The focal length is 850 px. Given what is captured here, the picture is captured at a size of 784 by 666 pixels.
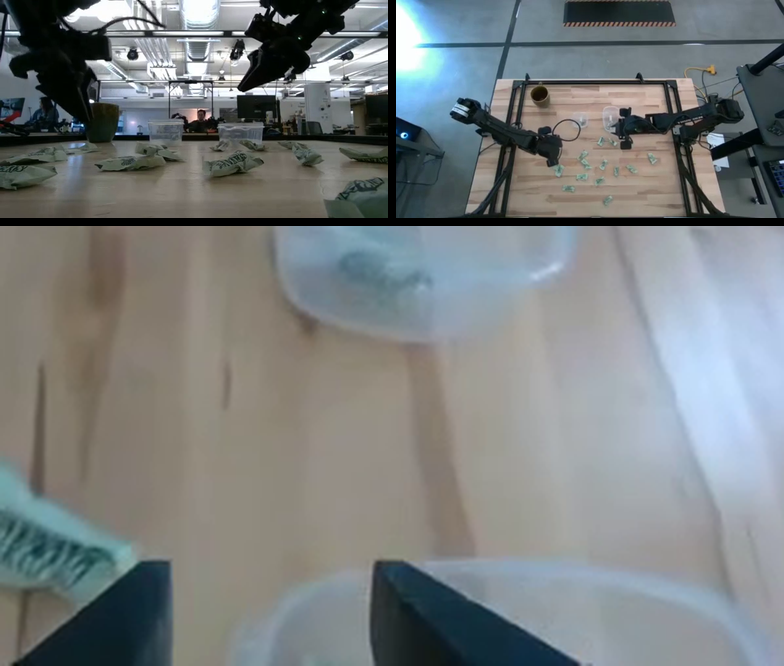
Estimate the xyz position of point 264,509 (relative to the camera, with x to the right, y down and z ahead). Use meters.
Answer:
(-0.037, 0.018, 0.244)

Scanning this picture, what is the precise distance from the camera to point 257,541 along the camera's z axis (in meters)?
0.238

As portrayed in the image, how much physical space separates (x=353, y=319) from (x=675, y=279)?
0.157 m

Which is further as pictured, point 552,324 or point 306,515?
point 552,324

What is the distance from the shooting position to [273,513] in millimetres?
245

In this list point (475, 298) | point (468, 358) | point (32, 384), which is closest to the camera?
point (32, 384)

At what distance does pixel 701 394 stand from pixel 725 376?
0.018m

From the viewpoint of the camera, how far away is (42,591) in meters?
0.201

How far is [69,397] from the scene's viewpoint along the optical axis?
0.756ft

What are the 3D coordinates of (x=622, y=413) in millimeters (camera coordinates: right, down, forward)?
(79, -11, 326)

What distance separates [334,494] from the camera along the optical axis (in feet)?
0.843

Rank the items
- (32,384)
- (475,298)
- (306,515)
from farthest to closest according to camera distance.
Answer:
(475,298) → (306,515) → (32,384)

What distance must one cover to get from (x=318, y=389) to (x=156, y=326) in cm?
5.4

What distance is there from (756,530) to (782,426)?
0.176ft

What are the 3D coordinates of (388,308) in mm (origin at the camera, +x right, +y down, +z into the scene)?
(-2, -44, 281)

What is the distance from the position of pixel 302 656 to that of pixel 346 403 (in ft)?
0.275

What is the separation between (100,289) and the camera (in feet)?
0.824

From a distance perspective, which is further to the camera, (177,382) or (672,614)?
(672,614)

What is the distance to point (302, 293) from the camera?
0.277 metres

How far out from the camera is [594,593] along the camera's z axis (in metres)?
0.284

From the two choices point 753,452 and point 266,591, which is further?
point 753,452

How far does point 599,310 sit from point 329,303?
0.388 ft

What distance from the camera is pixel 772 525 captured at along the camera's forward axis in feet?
1.093
